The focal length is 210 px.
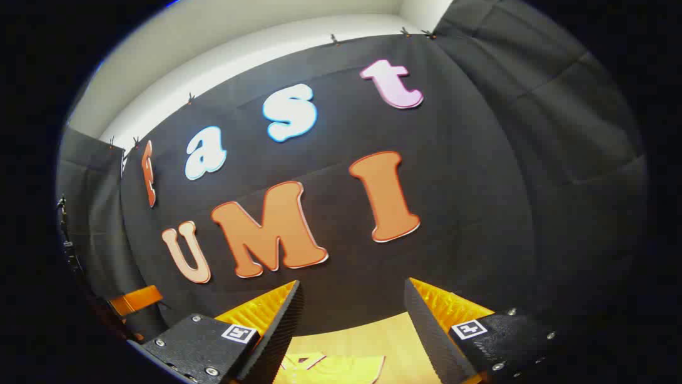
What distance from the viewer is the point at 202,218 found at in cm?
58.9

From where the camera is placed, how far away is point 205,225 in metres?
0.588

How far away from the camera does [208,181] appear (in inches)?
23.67

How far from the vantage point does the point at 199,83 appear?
638mm

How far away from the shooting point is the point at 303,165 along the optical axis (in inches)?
23.81

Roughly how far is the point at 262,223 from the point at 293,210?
113 millimetres

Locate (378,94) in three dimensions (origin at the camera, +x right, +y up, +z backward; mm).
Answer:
(129, 386, -619)

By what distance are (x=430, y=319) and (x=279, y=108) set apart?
74.4 centimetres

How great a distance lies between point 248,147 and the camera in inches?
24.26

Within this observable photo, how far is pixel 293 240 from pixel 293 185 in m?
0.192

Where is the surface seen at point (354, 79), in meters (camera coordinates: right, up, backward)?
(0.045, 0.464, -0.627)

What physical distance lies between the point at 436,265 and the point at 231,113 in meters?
0.971

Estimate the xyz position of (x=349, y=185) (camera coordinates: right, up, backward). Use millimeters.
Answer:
(25, 21, -595)

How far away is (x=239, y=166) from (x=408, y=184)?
1.814 feet

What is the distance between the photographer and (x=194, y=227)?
22.88 inches

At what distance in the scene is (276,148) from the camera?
61.2 cm

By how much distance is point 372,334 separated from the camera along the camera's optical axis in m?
0.529

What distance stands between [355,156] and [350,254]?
0.338 m
